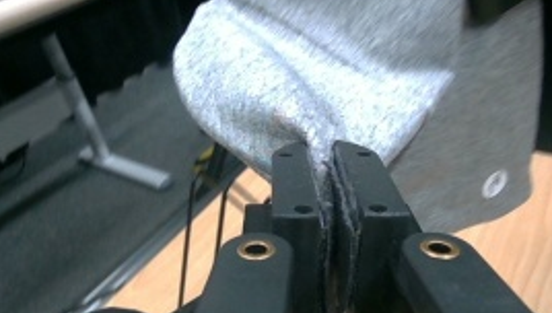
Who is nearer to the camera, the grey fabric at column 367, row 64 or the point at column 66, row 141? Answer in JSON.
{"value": "grey fabric at column 367, row 64"}
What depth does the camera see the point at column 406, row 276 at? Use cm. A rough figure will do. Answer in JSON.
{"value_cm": 7}
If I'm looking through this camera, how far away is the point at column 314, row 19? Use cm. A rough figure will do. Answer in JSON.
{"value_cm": 17}
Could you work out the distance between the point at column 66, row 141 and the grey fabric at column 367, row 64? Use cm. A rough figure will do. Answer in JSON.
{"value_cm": 218}
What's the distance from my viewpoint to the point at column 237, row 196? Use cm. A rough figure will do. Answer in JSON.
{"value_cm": 56}
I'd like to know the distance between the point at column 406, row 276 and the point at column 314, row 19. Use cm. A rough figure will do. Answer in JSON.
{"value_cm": 12}
